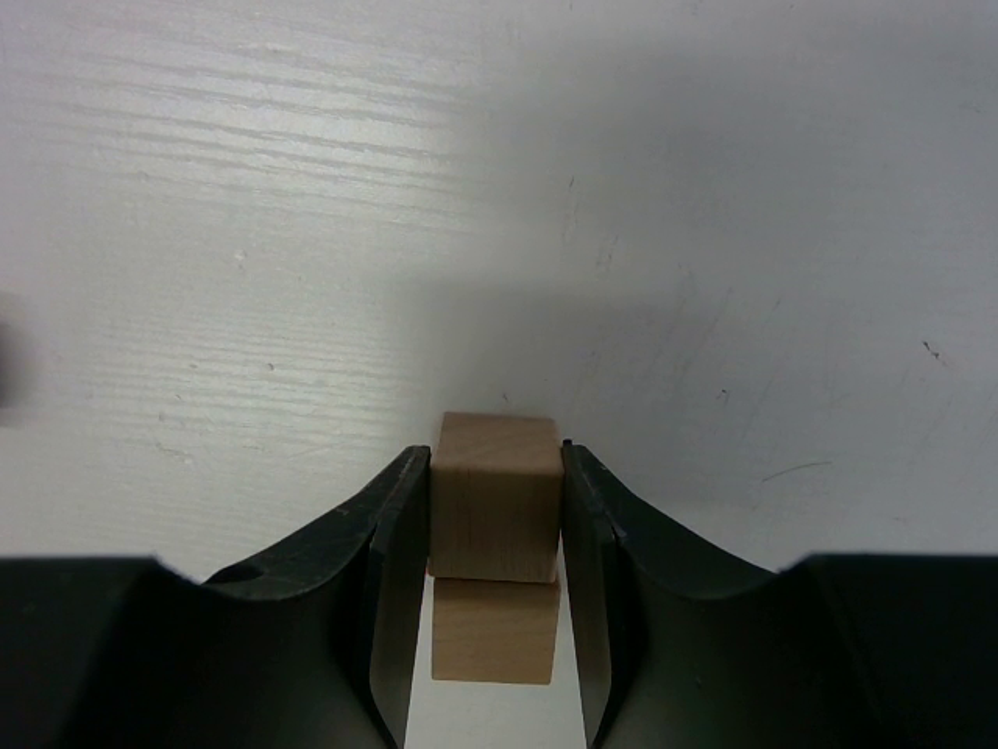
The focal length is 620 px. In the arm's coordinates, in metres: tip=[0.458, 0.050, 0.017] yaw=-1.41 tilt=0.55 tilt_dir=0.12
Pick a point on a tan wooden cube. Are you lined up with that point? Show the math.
Tan wooden cube: pixel (496, 472)
Where the gripper would land: (493, 457)
Offset right in the picture ~ 0.001 m
Offset up in the picture ~ 0.005 m (as if seen from straight overhead; perspective puts the point's pixel below the landing spot)
Picture right, in the arm's axes = (cos(yaw), sin(yaw)) = (cos(-1.41), sin(-1.41)) = (0.160, -0.987)
Picture up, in the arm's axes = (-sin(yaw), cos(yaw)) = (0.987, 0.160)
Move = offset right * picture right + offset up * picture up = 0.001 * (0.160, -0.987) + 0.005 * (0.987, 0.160) = (0.005, 0.000) m
Target = tip + move = (0.458, 0.050) + (0.005, 0.000) = (0.463, 0.050) m
Length of the move = sqrt(0.005**2 + 0.000**2) = 0.005 m
Lined up (within 0.02 m)? 0.005 < 0.02, so yes
